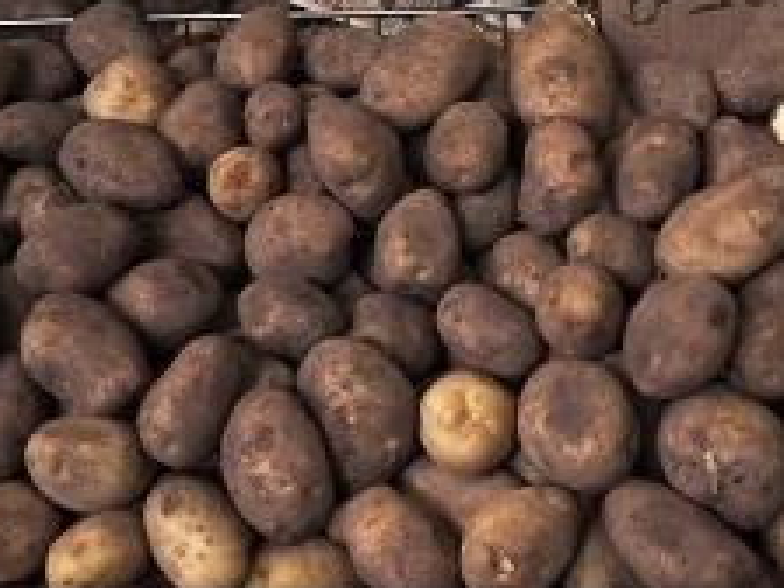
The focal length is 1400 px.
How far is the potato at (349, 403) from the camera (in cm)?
136.8
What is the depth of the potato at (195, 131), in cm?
158.9
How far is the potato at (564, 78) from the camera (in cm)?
160.7
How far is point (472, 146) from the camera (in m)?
1.530
